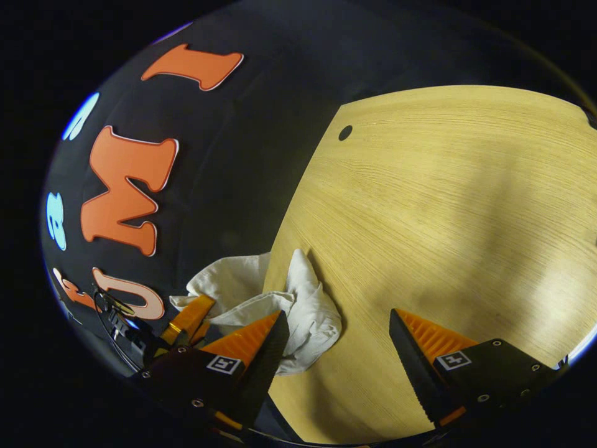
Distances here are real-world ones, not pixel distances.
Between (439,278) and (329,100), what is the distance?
67.9 centimetres

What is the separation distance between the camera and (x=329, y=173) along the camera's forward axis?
1.559 ft

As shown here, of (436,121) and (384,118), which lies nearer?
(436,121)

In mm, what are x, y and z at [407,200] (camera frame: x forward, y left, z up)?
(242, -147, 38)

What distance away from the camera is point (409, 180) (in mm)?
245

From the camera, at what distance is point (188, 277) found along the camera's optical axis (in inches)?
22.47

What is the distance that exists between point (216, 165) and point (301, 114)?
31.5cm

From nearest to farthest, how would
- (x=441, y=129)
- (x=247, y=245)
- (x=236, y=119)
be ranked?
(x=441, y=129)
(x=236, y=119)
(x=247, y=245)

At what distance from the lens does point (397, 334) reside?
0.347 ft

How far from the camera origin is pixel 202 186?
50.6 centimetres

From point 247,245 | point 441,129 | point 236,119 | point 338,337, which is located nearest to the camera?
point 441,129

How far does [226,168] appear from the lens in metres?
0.520

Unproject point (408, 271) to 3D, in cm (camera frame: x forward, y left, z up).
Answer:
(20.7, -13.0, -6.6)

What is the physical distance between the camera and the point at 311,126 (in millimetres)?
580

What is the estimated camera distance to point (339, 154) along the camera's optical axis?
457mm

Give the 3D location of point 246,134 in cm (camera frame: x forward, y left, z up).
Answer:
(50.8, 15.9, 28.6)

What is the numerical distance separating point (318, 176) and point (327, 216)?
167mm

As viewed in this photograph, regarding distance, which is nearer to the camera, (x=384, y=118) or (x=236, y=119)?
(x=384, y=118)

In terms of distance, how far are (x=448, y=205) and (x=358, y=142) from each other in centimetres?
28.9

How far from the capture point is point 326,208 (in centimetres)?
43.1

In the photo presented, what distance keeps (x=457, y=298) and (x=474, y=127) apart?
24.3 centimetres

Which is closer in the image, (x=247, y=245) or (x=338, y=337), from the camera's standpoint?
(x=338, y=337)

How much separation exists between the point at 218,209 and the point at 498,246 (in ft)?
2.014
